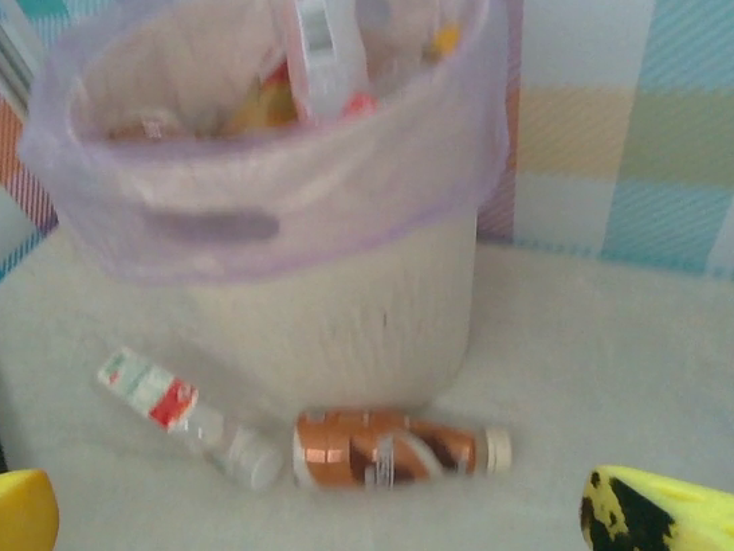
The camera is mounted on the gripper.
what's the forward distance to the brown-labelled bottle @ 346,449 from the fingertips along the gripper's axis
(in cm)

roughly 23.2 cm

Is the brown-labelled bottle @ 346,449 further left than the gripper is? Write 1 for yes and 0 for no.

0

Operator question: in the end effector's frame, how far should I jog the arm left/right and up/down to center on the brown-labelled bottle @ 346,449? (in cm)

right 2.5 cm, down 20.0 cm

